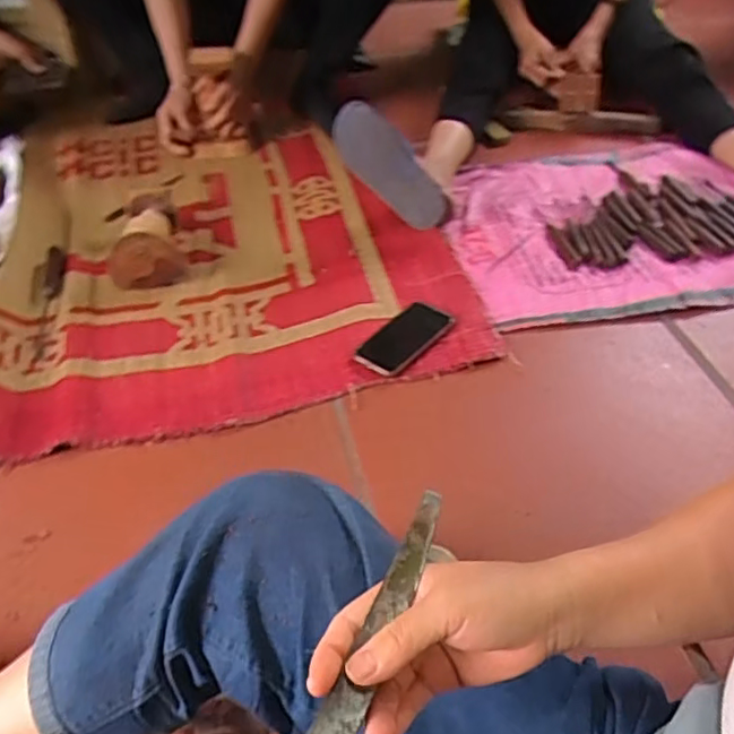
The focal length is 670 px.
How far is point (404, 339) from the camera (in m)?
0.950
